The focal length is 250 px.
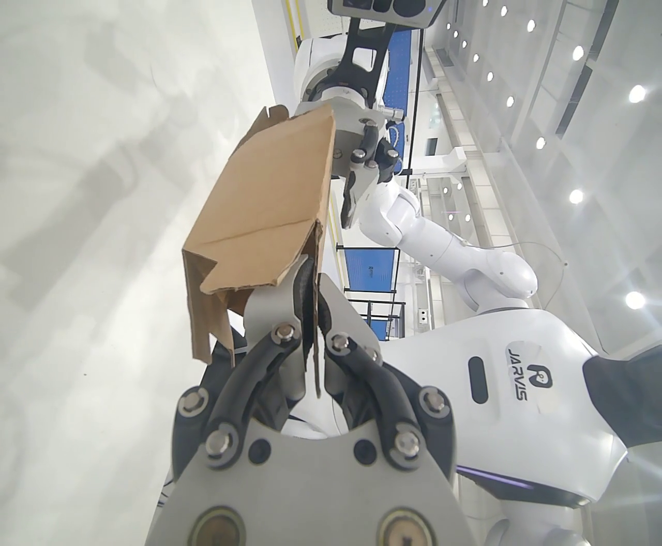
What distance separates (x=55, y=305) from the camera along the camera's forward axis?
178mm

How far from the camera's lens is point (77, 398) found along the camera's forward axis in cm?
19.3

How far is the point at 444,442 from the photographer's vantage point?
6.2 cm

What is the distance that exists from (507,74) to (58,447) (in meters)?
6.624

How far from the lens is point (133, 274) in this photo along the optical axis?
24.6 centimetres

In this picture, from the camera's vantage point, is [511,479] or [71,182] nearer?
[71,182]

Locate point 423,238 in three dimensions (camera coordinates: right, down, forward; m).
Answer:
(0.227, -0.083, 0.519)

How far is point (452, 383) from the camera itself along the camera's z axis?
38.5 cm

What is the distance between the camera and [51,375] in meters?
0.175

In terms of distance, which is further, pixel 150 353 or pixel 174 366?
pixel 174 366

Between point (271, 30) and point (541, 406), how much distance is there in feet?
8.595

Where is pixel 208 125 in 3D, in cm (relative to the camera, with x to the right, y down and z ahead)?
(-15.3, -21.6, 34.4)

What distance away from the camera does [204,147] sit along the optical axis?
33.8cm

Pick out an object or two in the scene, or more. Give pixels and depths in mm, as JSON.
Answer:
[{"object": "carton", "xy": [269, 207], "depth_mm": 105}]

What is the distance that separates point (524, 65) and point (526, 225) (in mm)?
2678

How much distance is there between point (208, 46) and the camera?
1.069ft

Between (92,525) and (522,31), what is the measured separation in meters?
6.620

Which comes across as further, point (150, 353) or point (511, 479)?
point (511, 479)
